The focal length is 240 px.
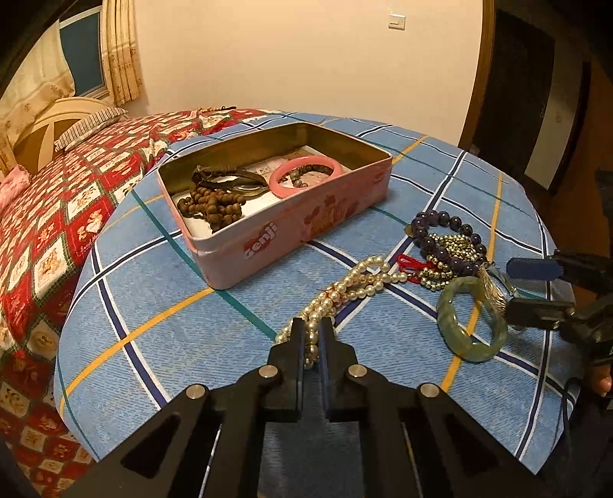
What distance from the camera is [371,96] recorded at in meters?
1.022

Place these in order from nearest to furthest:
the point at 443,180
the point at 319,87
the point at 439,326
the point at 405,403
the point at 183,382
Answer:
the point at 405,403
the point at 183,382
the point at 439,326
the point at 443,180
the point at 319,87

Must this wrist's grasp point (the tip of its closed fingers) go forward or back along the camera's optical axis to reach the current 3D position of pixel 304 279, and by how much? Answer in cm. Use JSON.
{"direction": "forward", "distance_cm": 3.1}

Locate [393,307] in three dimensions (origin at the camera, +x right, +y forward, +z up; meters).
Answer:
(0.056, 0.147, -0.028)

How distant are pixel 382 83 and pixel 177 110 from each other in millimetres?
2010

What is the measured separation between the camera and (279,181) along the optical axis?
0.247 meters

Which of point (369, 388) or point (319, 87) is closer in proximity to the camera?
point (369, 388)

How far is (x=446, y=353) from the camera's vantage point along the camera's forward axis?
4.85 inches

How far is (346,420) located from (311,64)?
1.563 m

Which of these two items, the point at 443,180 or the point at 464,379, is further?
the point at 443,180

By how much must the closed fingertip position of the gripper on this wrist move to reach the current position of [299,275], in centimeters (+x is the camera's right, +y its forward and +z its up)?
(-0.6, 3.3, 2.7)

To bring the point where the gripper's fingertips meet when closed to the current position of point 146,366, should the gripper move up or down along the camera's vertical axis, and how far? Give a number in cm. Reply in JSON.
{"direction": "down", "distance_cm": 2.5}

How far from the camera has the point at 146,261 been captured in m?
0.161

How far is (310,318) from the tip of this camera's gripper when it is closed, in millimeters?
4

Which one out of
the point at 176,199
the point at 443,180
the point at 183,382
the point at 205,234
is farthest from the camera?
the point at 443,180

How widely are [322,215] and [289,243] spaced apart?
1.33 inches

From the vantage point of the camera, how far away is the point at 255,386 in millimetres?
69

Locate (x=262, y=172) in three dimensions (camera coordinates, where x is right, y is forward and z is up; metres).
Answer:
(-0.055, 0.260, 0.108)

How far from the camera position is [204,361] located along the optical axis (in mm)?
115

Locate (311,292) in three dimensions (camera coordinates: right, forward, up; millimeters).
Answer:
(2, 155, -19)

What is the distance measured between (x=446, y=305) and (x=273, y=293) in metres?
0.115

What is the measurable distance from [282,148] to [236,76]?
1682mm

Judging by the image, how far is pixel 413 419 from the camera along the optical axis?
61mm

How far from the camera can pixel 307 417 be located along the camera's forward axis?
0.323ft

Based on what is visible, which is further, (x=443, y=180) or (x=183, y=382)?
(x=443, y=180)

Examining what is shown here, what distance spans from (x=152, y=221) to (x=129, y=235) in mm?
28

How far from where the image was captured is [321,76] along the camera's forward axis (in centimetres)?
106.0
